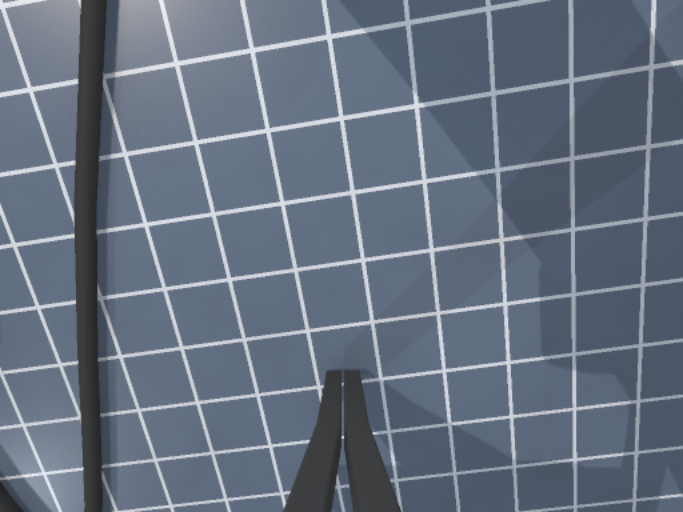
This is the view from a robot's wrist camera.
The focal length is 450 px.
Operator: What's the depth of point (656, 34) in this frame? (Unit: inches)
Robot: approx. 5.3 inches
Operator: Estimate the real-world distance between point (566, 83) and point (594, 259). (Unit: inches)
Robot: approx. 2.4 inches
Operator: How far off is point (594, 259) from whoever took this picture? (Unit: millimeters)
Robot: approx. 155 millimeters
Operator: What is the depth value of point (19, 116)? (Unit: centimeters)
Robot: approx. 14.4 centimeters
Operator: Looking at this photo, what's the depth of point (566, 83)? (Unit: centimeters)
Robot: approx. 13.9 centimeters
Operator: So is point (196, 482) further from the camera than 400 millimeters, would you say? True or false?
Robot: false
